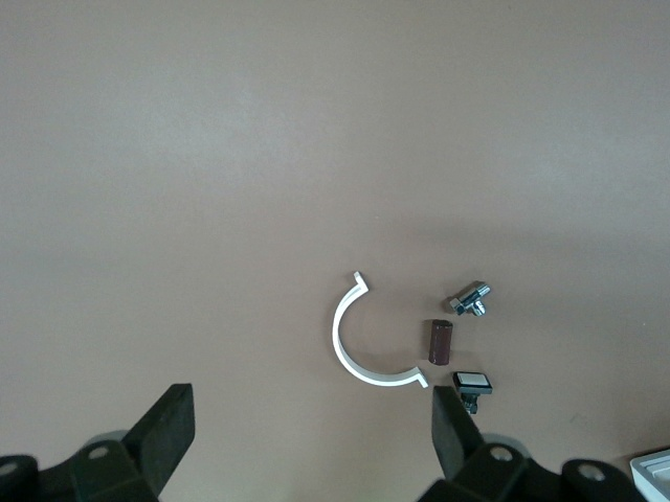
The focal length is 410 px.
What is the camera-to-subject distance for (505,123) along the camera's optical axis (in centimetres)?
54.8

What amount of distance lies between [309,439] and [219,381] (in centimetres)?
17.1

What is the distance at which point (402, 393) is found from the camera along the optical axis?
24.70 inches

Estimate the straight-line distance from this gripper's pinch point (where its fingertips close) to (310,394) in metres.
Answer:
0.494

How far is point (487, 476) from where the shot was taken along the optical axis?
0.097 meters

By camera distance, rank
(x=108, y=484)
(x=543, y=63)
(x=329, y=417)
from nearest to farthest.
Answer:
(x=108, y=484) < (x=543, y=63) < (x=329, y=417)

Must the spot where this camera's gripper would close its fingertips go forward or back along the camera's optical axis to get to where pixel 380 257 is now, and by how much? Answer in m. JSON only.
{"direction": "forward", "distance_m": 0.424}

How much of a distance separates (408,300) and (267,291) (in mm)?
209

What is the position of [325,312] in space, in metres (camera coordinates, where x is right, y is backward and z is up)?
(-0.020, -0.606, -0.085)

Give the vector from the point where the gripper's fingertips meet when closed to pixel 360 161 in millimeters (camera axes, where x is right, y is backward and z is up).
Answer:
(41, -399, 193)

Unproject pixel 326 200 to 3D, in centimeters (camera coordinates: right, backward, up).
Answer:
(-1.7, -57.5, 7.8)

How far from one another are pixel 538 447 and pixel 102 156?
0.794 metres

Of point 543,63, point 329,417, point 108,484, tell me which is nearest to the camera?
point 108,484

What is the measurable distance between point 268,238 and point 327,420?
11.89 inches

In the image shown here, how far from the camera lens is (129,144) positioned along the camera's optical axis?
1.862ft

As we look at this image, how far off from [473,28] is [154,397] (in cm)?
71.3

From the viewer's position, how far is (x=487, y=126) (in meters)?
0.549

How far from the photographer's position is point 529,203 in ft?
1.861

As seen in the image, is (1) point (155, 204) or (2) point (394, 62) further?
(1) point (155, 204)

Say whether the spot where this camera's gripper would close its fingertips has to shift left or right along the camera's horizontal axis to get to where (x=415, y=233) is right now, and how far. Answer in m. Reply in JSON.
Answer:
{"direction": "right", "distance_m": 0.120}

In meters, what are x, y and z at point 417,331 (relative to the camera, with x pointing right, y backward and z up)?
(0.118, -0.608, -0.113)

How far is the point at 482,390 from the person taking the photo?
1.936 feet

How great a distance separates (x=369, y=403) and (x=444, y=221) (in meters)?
0.303

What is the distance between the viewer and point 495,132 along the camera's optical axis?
0.551 metres

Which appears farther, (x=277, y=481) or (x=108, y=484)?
(x=277, y=481)

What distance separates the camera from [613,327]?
23.57 inches

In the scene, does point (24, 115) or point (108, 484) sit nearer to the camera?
point (108, 484)
